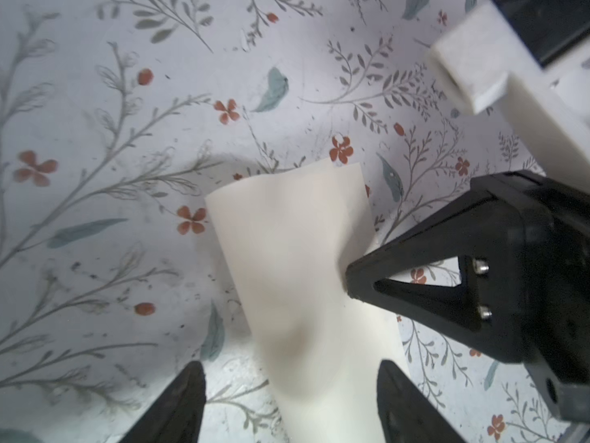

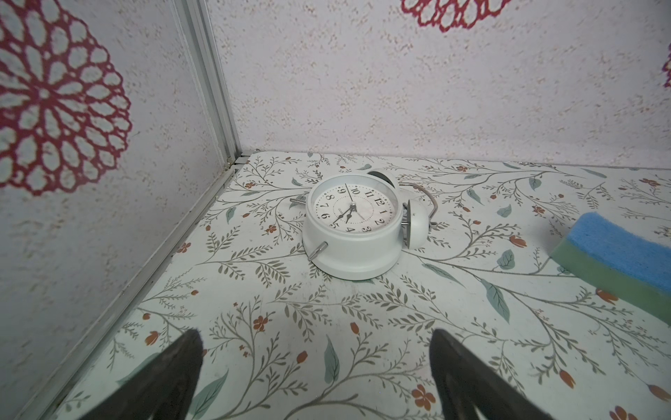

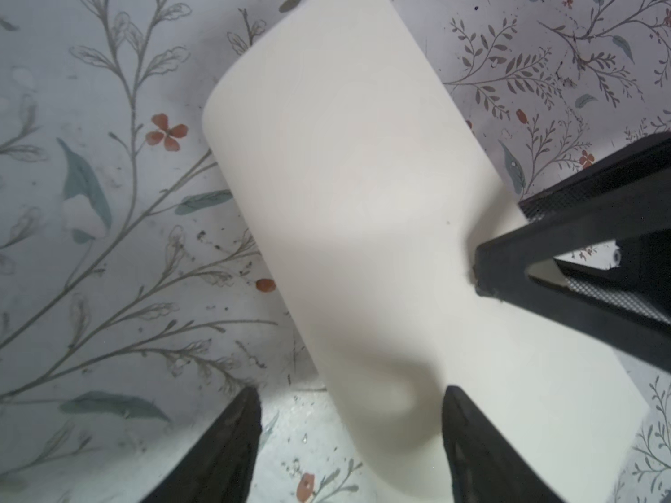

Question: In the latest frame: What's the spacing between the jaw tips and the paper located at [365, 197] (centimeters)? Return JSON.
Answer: {"estimate_cm": 6.2}

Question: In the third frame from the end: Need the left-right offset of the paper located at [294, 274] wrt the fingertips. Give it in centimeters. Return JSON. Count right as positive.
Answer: {"right_cm": 0.3}

